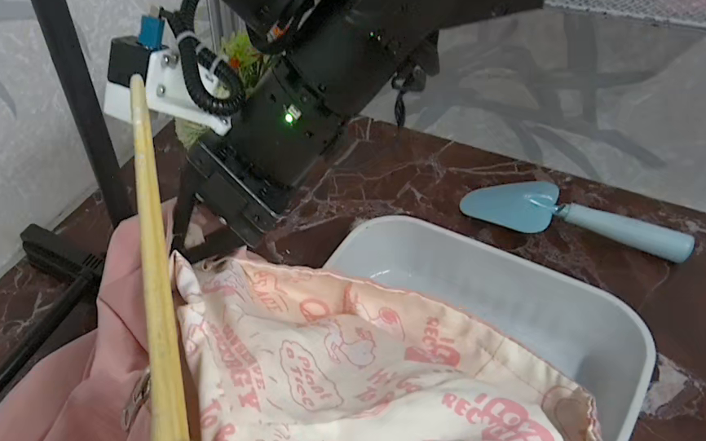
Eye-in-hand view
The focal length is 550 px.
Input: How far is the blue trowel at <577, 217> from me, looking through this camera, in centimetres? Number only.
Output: 63.6
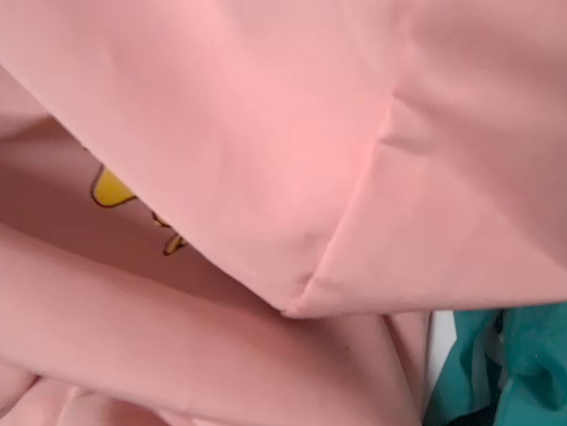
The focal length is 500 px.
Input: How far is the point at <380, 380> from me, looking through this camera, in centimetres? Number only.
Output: 12.8
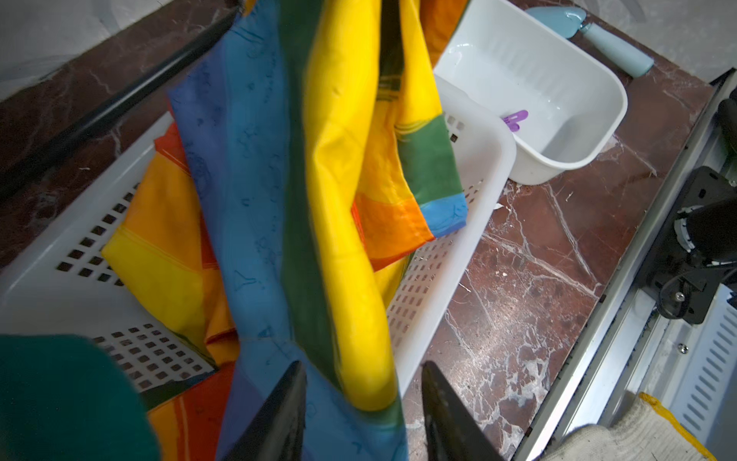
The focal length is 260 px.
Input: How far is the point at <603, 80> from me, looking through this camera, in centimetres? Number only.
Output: 31.5
